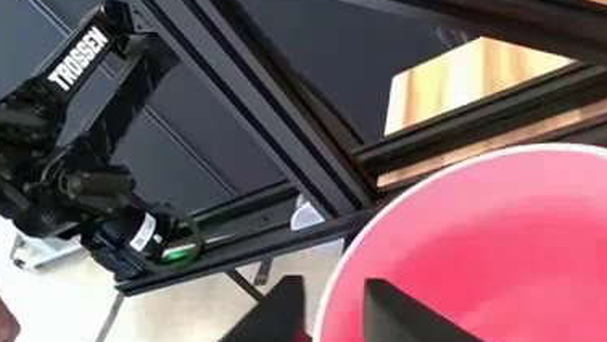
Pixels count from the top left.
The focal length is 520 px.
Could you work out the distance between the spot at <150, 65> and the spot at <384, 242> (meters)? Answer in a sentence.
The direct distance between the spot at <150, 65> and the spot at <384, 242> works out to 0.417 meters.

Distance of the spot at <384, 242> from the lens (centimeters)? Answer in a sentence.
The range from the camera to the spot at <384, 242> is 25.3 centimeters.

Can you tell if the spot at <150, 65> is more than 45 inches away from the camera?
No

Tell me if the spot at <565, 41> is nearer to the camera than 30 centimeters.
Yes

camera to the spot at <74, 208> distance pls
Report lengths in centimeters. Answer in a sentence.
The depth of the spot at <74, 208> is 43.8 centimeters.

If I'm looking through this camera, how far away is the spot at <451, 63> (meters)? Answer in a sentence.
The camera is separated from the spot at <451, 63> by 0.450 meters.

